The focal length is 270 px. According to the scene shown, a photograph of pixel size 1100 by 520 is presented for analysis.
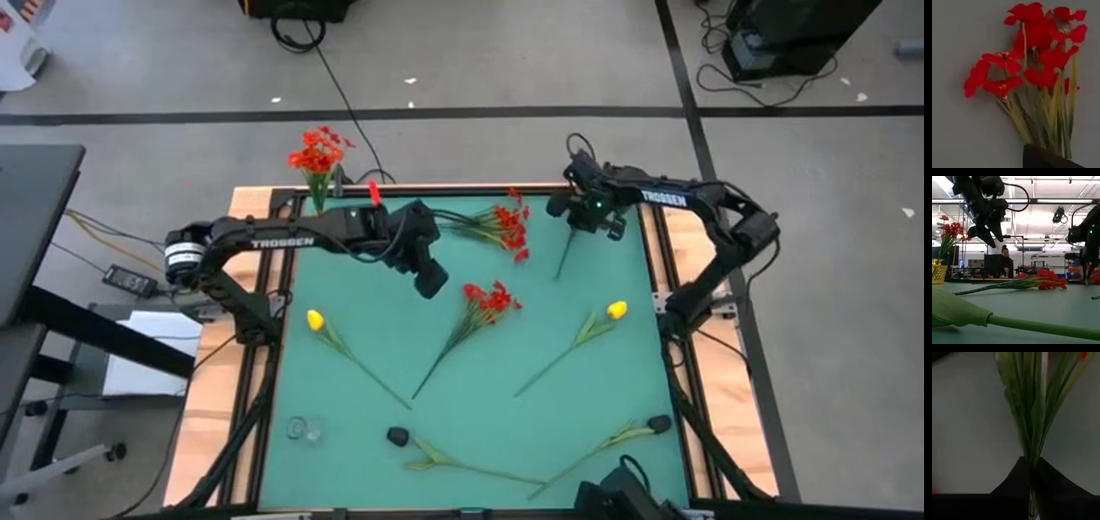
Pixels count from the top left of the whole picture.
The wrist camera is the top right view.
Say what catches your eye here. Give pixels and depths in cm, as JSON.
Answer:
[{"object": "red spray", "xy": [1032, 40], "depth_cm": 26.3}]

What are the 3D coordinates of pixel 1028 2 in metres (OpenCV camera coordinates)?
(0.010, -0.082, 0.295)

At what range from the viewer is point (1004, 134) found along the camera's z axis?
254 millimetres

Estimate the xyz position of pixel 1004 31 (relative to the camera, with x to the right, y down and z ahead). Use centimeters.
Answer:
(-1.2, -5.0, 27.6)

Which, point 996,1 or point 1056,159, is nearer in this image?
point 1056,159

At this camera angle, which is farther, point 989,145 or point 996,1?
point 996,1

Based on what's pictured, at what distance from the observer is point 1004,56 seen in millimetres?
245

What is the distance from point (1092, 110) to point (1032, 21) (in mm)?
111

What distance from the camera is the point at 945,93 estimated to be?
0.780 ft

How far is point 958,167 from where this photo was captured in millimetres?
230

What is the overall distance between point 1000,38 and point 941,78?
2.78 inches

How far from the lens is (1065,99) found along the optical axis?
275mm

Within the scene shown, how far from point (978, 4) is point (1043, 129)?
13.2cm

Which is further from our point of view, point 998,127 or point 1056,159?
point 998,127

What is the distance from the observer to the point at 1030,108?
0.254m

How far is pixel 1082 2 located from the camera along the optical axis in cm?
32.4

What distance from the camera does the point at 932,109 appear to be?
229 mm

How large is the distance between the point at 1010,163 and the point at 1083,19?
154 millimetres
